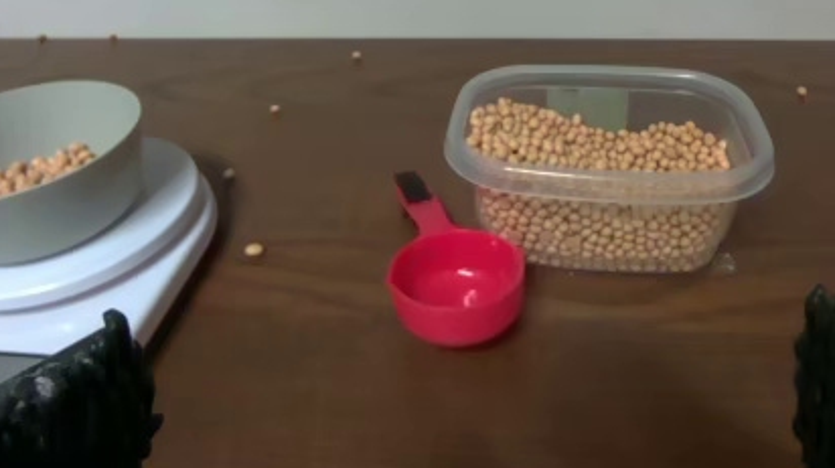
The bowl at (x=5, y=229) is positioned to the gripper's left.
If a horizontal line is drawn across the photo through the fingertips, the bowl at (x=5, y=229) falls above it.
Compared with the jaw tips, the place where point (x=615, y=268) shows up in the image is higher.
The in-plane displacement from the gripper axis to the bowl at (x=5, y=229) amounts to 201 mm left and 85 mm down.
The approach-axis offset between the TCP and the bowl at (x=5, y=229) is 174 mm.
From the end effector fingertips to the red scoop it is 241 mm.
